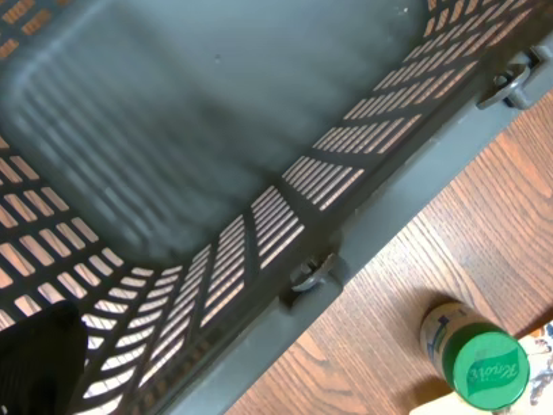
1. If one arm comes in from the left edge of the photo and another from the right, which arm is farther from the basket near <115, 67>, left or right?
Right.
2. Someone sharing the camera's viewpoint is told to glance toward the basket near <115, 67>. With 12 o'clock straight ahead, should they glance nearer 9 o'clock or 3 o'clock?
9 o'clock.
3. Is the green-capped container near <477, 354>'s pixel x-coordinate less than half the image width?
No.
